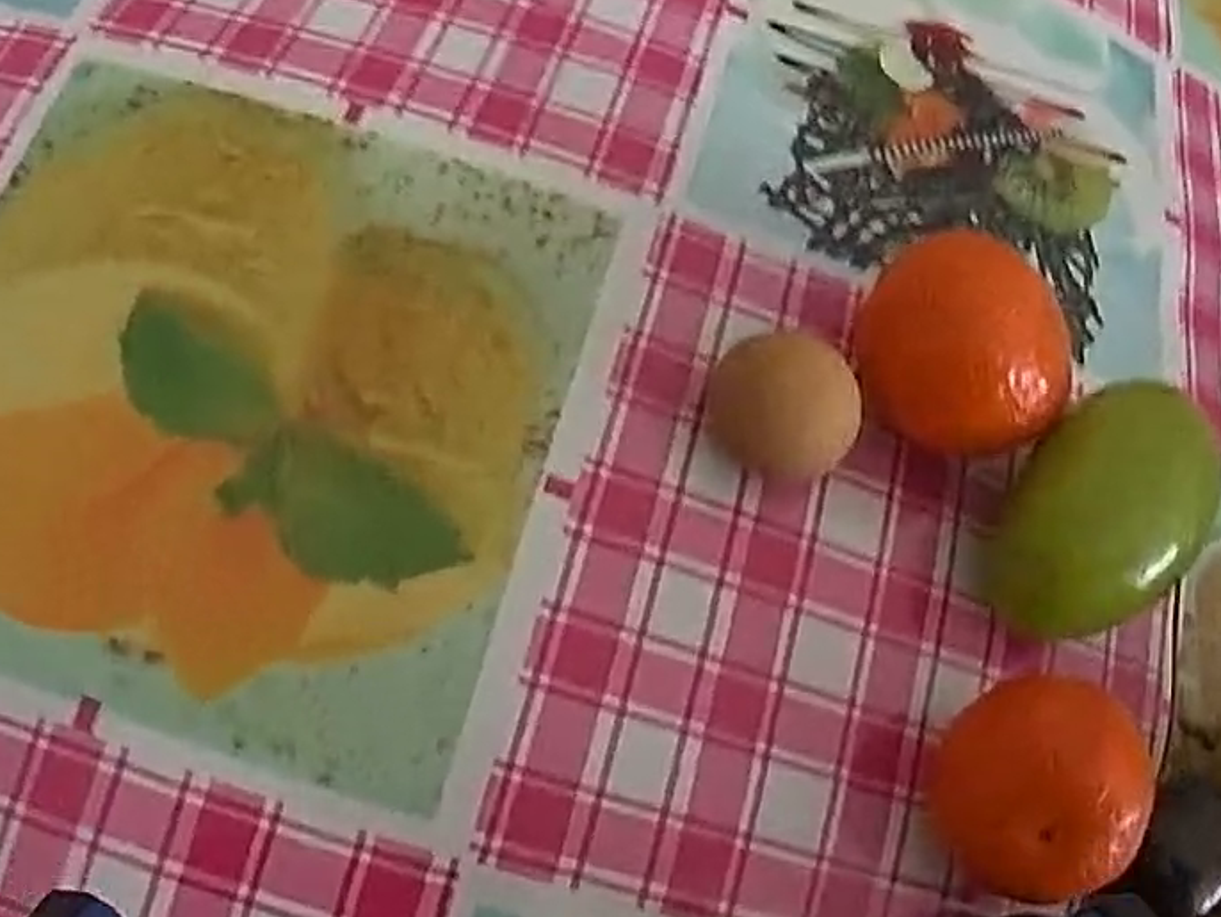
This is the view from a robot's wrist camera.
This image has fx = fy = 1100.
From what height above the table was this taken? 16.3 centimeters.
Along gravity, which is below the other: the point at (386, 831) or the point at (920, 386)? The point at (386, 831).
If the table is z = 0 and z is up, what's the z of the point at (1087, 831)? 2.7 centimeters.
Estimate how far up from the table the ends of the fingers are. 3.1 centimeters.
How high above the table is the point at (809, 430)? 1.7 centimeters.
